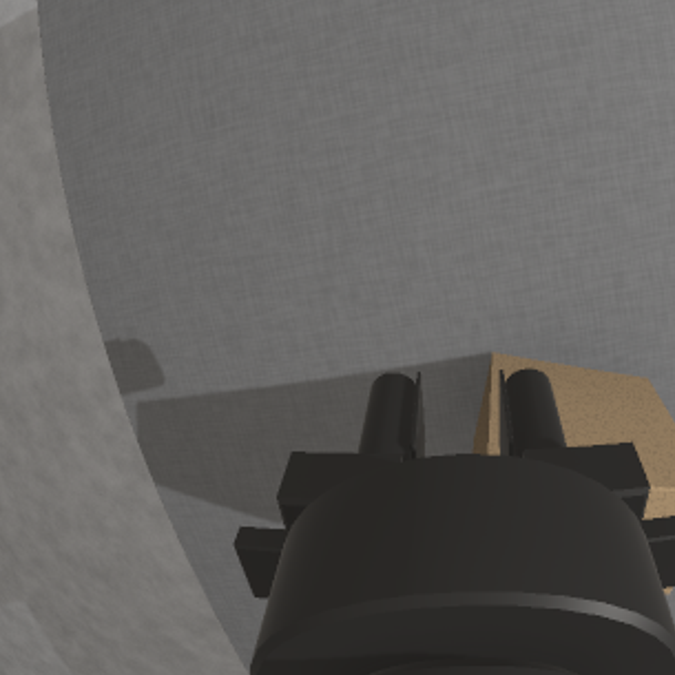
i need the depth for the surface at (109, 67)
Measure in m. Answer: 0.252
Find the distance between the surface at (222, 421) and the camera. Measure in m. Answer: 0.293
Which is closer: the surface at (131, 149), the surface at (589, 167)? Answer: surface at (589, 167)
